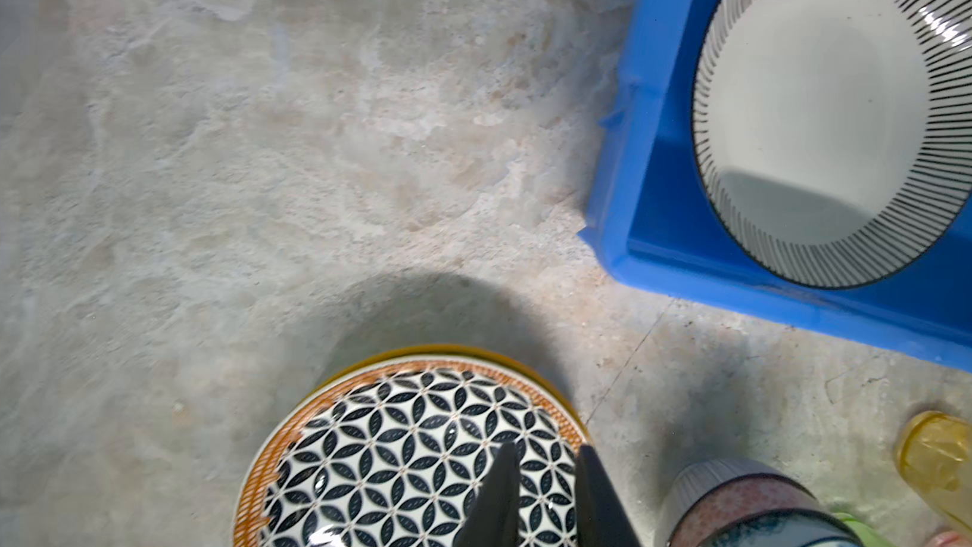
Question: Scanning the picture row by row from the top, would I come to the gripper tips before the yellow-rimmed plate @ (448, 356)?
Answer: No.

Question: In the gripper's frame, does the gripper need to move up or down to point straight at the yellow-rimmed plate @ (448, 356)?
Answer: You'd move down.

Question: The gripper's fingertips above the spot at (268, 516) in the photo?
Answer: Yes.

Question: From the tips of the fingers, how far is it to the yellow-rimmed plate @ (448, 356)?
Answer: It measures 0.131 m.

